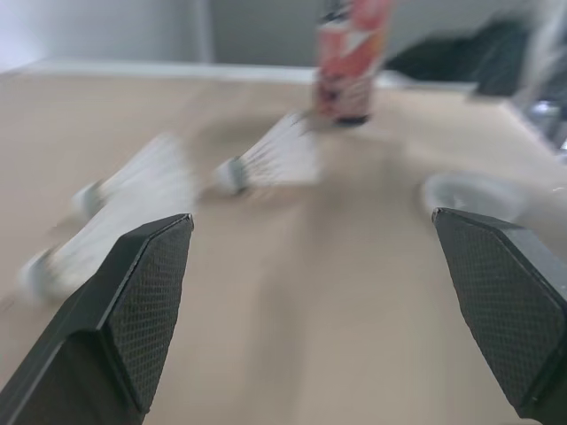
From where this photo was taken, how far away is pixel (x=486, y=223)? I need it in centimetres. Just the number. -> 7.9
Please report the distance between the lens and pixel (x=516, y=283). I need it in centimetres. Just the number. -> 6.5
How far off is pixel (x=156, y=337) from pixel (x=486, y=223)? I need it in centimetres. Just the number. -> 7.7
